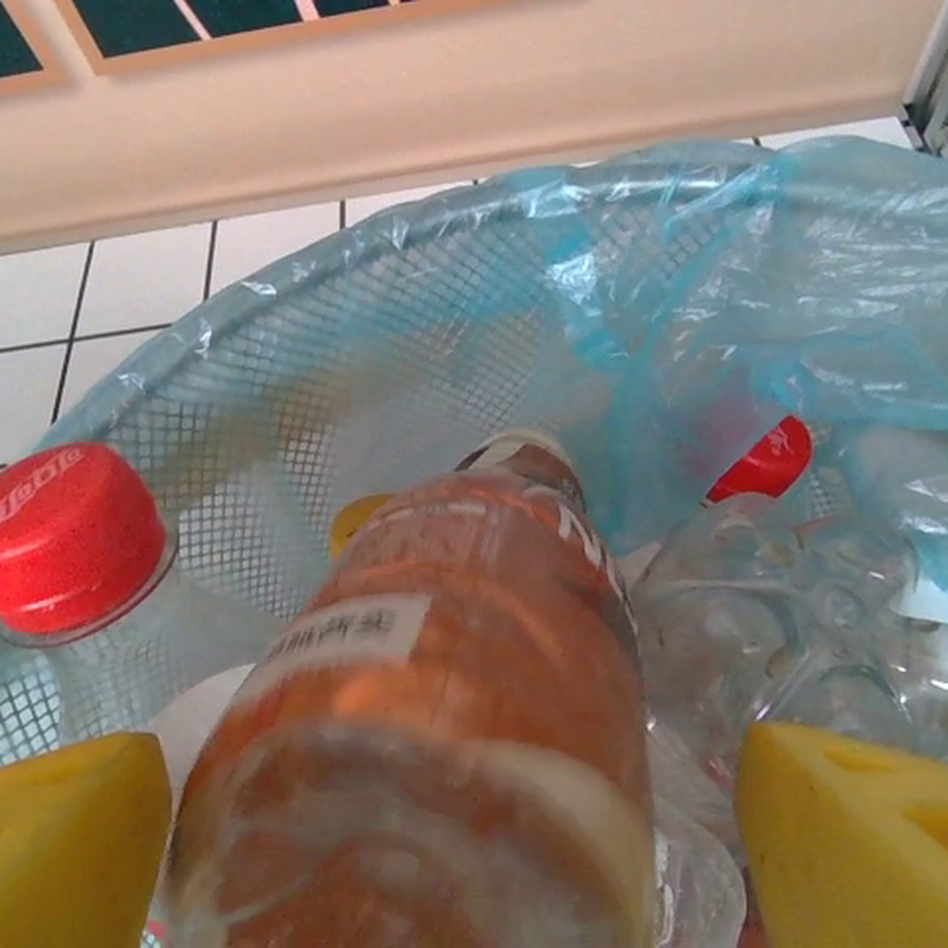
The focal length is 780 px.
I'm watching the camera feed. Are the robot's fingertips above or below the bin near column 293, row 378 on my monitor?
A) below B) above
A
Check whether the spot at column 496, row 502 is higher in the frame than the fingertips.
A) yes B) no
A
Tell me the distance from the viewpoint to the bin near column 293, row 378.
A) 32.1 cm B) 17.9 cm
B
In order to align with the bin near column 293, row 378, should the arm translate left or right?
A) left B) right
A
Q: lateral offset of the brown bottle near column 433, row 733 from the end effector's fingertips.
Left: 0.2 cm.
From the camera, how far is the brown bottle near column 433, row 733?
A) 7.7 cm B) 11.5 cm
A
